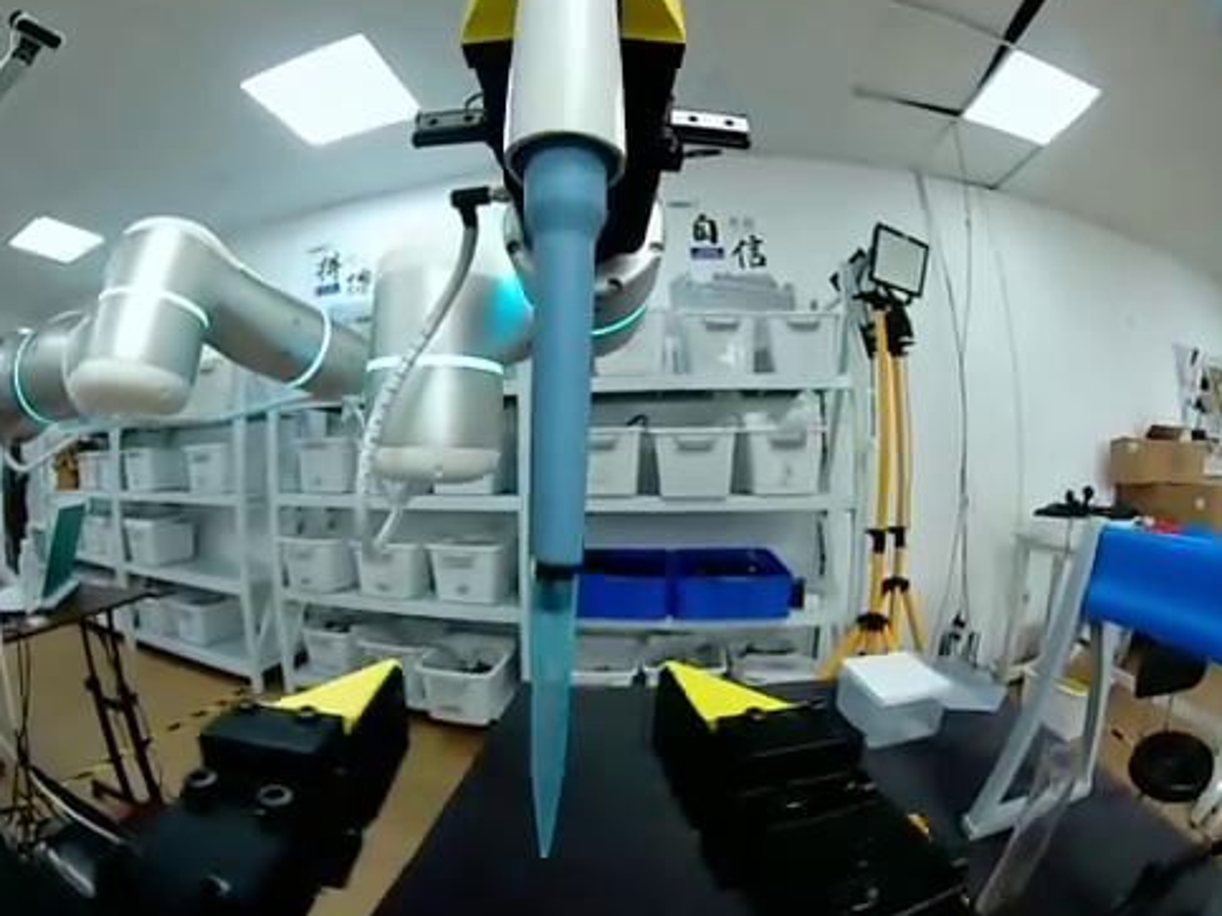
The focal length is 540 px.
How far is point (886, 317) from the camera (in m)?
1.569
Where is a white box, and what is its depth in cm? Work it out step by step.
Position in the image: (694, 454)
Edges: (691, 428), (691, 497)
Size in pixels = 497 − 428 = 69 px
True size ≈ 22.7 cm
Distance from the camera = focal length × true size / size in pixels = 540 × 22.7 / 69 = 177.7 cm
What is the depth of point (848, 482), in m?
1.957
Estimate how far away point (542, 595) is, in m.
0.095
